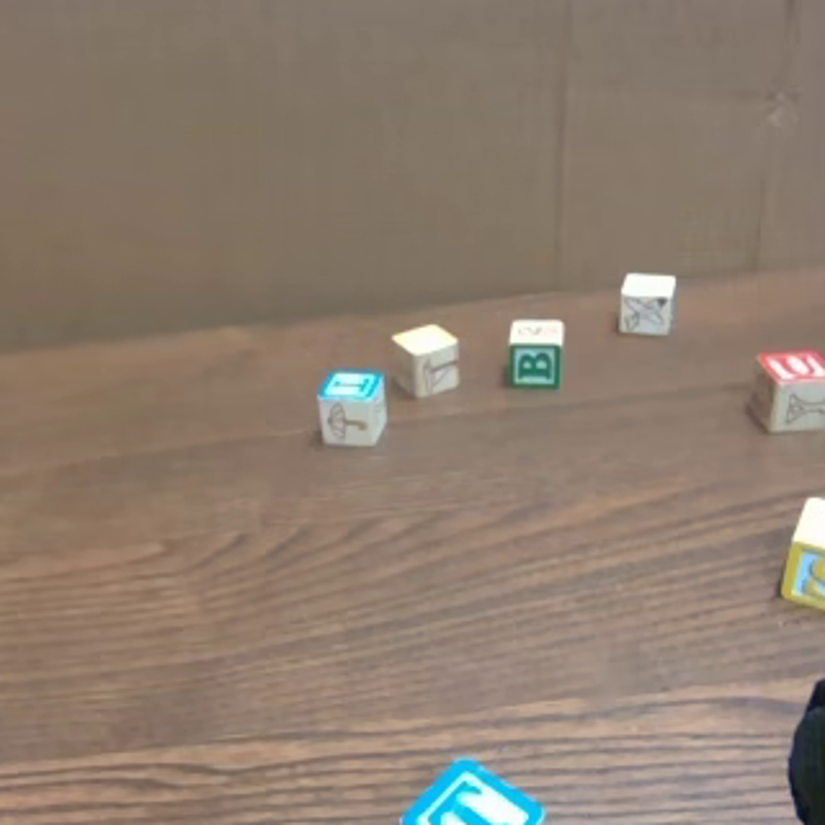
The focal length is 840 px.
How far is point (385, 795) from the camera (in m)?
0.274
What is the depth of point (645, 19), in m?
0.538
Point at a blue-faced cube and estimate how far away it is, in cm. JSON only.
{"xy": [470, 823], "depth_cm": 22.8}
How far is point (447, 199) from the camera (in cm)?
59.8
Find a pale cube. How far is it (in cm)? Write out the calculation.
Location: (351, 390)
Edges: (351, 372), (351, 444)
Apparent span = 444 - 372 = 72 px
Real span: about 4.0 cm
Depth = focal length * real span / apparent span = 840 * 4.0 / 72 = 46.7 cm
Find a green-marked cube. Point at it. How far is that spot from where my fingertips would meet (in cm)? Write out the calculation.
Where the fingertips would meet: pixel (342, 724), depth: about 9.5 cm
Green-marked cube: pixel (534, 333), depth: about 49.4 cm
Ahead = object depth - fingertip depth = 49.4 - 9.5 = 39.9 cm
Right of the fingertips: about 10.9 cm
Down from the fingertips: about -8.9 cm
Total distance = sqrt(ahead^2 + right^2 + down^2) = sqrt(39.9^2 + 10.9^2 + (-8.9)^2) = 42.3 cm
